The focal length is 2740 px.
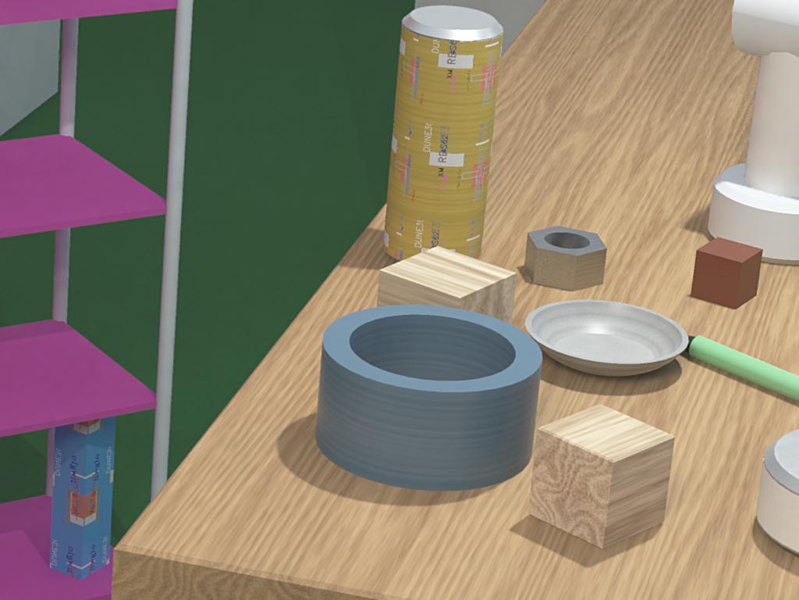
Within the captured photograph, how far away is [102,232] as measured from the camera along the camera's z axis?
362.8 cm

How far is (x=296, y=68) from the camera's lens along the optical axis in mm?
4372

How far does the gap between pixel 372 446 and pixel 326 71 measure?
10.454 ft

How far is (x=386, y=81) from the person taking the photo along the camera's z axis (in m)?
4.345

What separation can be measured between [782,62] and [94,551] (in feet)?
4.541

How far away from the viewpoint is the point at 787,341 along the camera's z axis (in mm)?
1413

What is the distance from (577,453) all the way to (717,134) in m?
0.589

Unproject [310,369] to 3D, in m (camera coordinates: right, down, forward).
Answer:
(-0.043, 0.033, 1.329)

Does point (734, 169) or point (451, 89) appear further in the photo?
point (734, 169)

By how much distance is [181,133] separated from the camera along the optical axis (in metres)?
2.539

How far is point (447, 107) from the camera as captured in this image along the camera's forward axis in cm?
142.4

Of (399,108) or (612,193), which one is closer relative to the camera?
(399,108)

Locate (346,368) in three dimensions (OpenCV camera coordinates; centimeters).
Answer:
(-2.4, 3.0, 121.3)

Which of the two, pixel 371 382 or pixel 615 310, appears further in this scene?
pixel 615 310

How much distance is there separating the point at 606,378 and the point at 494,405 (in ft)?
0.500

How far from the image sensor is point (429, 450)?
3.962 ft

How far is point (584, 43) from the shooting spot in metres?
1.888
